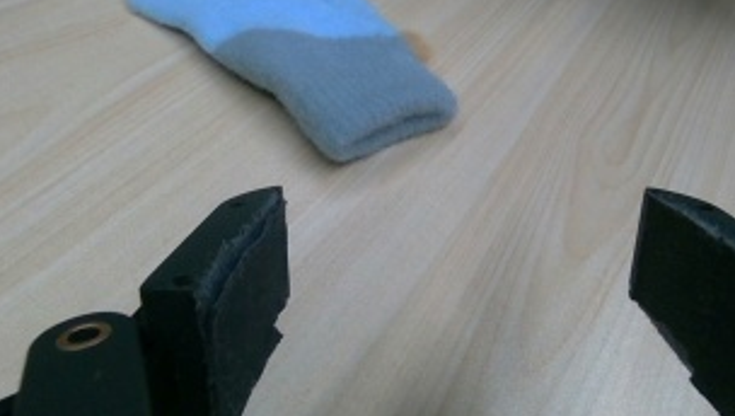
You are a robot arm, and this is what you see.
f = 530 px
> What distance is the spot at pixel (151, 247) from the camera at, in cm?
Depth: 14.8 cm.
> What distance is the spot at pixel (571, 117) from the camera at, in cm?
Depth: 20.3 cm.
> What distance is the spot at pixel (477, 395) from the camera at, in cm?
Depth: 13.1 cm.
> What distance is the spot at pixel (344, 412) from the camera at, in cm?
Depth: 12.6 cm.
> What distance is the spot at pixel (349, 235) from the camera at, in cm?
Depth: 15.7 cm.
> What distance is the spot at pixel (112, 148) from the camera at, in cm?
Depth: 16.8 cm.
